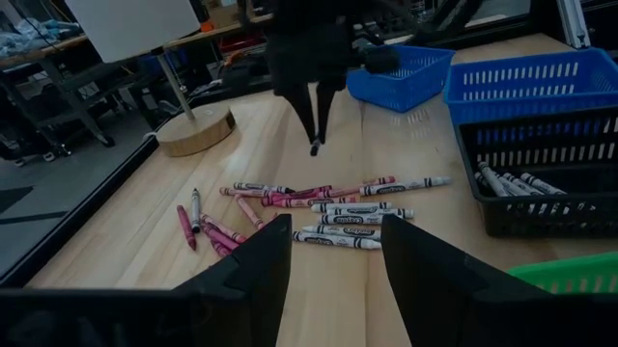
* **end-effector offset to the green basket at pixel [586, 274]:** Right: 0.132 metres, down: 0.047 metres, forward: 0.037 metres.
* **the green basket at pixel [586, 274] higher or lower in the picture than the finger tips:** Lower.
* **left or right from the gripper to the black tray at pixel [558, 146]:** Right.
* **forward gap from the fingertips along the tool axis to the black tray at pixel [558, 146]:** 0.177 metres.
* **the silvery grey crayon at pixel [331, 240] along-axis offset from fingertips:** 0.150 metres.
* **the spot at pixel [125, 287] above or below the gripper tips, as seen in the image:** Below.
